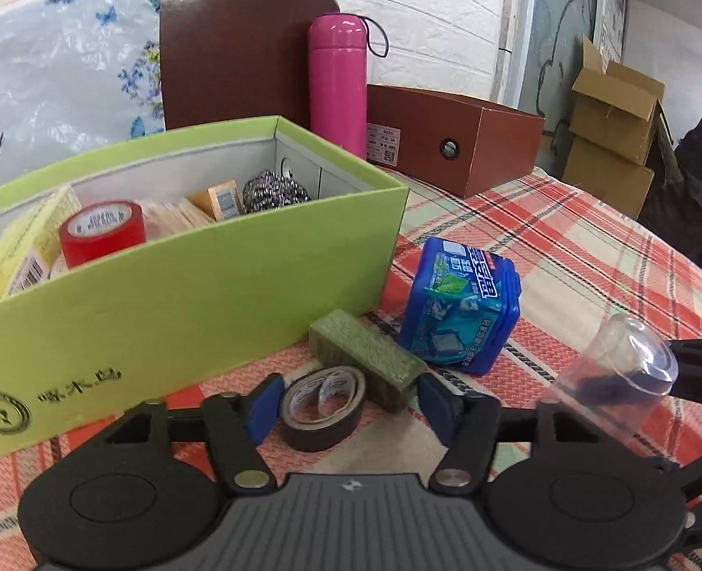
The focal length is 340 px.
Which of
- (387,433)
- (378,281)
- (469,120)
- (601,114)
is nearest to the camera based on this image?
(387,433)

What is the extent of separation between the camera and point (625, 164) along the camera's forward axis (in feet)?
2.865

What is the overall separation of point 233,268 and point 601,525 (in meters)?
0.139

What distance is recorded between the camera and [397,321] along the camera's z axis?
214 millimetres

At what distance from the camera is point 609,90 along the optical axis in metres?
0.767

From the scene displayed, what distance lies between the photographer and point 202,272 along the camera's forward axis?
4.81 inches

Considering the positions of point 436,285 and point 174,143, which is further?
point 174,143

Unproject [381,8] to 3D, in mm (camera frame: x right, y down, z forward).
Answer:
(43, -390, 361)

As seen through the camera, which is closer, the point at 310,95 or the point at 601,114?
the point at 310,95

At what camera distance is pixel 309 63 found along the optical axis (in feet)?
1.007

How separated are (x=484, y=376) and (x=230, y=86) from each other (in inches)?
13.14

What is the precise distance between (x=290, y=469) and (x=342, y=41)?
14.25 inches

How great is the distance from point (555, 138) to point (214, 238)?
4.445 feet

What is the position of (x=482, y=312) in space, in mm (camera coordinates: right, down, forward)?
(63, 13, 156)

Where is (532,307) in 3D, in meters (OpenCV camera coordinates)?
(0.142, 0.016, 0.239)

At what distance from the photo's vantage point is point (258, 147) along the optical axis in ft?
0.850

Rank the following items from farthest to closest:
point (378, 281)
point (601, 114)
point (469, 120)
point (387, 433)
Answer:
point (601, 114) → point (469, 120) → point (378, 281) → point (387, 433)

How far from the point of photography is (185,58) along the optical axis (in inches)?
9.23

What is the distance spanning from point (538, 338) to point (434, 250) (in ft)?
0.352

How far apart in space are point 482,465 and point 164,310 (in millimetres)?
121

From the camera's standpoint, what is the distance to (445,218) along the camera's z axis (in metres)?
0.328

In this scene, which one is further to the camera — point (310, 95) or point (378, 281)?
point (310, 95)

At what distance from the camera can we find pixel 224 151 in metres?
0.244
